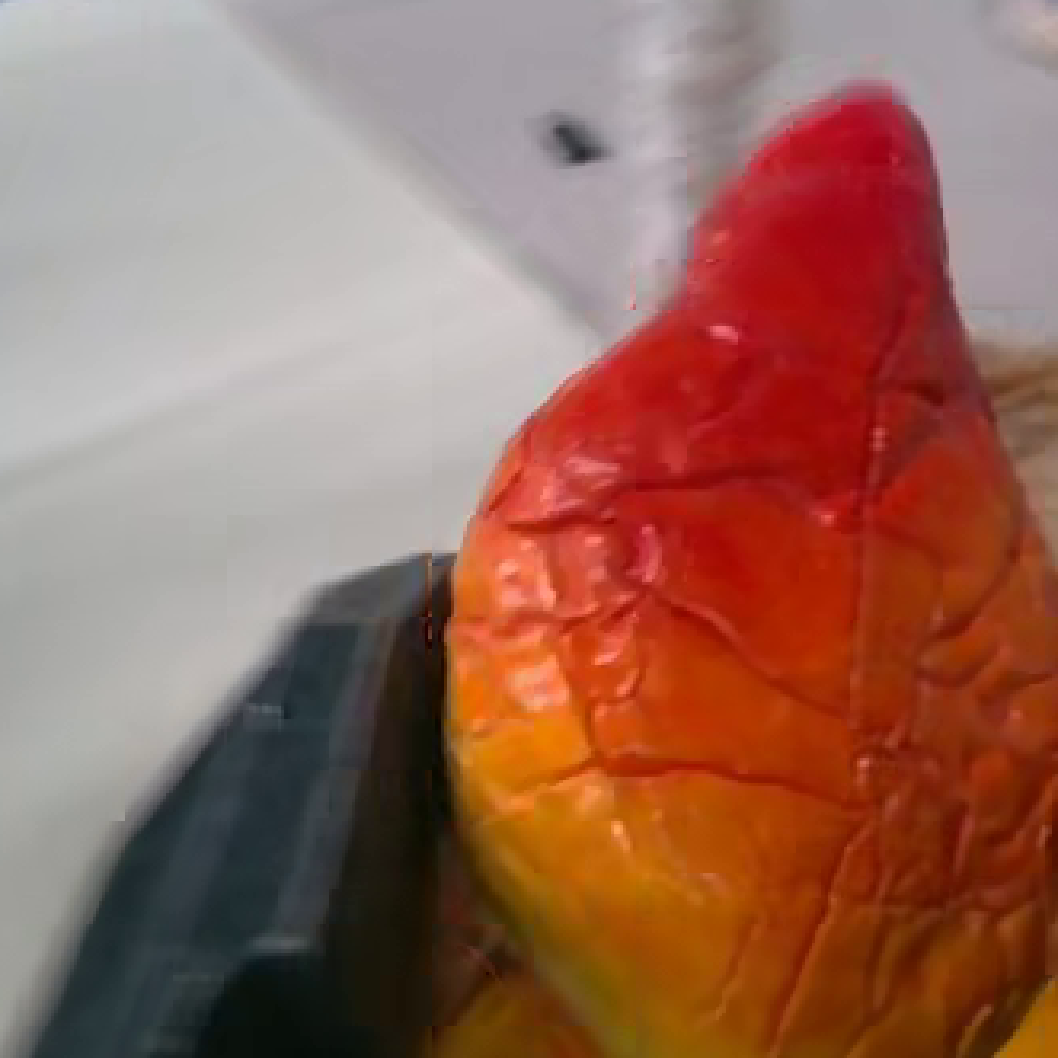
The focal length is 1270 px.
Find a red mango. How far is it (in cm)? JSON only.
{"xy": [762, 656], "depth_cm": 7.1}
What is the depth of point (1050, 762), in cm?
7.4
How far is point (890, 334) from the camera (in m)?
0.081
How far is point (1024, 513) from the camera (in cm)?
8.1
